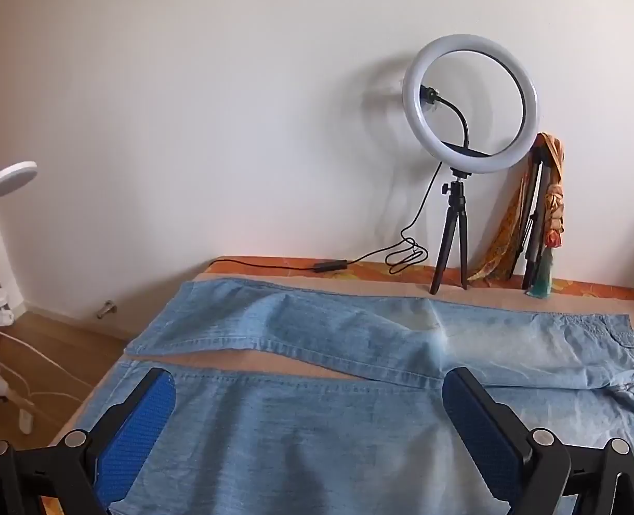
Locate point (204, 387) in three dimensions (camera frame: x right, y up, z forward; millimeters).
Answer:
(-141, -162, 359)

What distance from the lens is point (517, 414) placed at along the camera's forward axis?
11.68 inches

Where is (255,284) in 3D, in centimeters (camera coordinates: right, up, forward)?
(-11.7, -5.0, 59.9)

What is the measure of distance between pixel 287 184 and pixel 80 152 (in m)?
0.627

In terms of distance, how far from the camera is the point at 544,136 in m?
0.468

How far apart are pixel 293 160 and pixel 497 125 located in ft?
1.402

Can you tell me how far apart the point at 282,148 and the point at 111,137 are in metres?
0.468

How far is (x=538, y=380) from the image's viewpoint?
1.036ft

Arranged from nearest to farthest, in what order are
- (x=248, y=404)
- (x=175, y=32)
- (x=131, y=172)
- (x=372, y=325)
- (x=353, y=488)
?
1. (x=353, y=488)
2. (x=248, y=404)
3. (x=372, y=325)
4. (x=175, y=32)
5. (x=131, y=172)

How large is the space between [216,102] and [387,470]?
2.288 ft

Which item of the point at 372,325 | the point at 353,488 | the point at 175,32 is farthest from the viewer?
the point at 175,32

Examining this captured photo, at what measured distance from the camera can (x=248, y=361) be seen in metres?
0.412

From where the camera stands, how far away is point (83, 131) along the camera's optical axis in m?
0.661

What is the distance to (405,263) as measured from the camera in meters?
0.683

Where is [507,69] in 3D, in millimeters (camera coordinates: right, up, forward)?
(331, 332, 410)

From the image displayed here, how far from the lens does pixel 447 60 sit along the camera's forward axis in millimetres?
493

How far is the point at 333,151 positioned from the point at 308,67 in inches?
7.12

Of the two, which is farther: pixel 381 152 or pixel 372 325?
pixel 381 152

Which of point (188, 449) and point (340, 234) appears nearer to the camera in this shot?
point (188, 449)

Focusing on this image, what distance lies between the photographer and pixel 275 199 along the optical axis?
0.675 meters

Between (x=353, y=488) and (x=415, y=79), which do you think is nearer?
(x=353, y=488)

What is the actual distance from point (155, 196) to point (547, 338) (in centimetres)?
89.3

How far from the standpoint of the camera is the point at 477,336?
0.447 metres
